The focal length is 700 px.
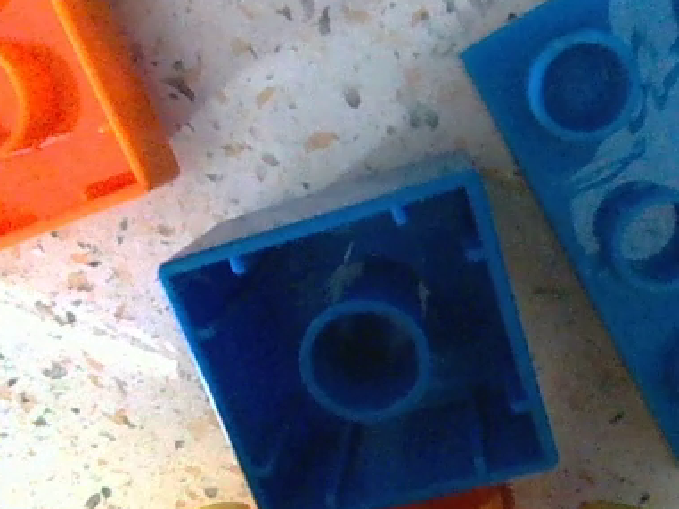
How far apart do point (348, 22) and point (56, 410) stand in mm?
67

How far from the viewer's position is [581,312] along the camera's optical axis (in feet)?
0.287

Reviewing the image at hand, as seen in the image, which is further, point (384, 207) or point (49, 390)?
point (49, 390)

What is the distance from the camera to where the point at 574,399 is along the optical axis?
0.091 metres

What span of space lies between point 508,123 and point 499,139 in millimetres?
18

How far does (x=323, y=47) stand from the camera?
84 millimetres

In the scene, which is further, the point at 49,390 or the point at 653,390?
the point at 49,390

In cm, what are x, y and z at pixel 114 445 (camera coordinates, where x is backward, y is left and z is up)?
(-10.2, 3.2, -2.7)

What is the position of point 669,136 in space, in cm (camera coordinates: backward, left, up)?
(-6.3, -3.1, 1.1)

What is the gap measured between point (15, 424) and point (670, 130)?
9.4 cm

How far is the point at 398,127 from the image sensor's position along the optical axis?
0.278 feet

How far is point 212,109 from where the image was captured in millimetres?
87

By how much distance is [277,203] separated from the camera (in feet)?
0.293

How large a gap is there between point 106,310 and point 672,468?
0.080 metres

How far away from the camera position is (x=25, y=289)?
9.7 cm

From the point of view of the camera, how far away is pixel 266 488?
0.074m

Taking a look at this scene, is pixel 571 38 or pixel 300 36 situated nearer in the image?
pixel 571 38

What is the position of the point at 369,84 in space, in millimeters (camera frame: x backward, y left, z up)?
(-84, -4, 20)

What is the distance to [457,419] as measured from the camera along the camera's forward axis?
0.081 m

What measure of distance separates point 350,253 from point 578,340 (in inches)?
1.25
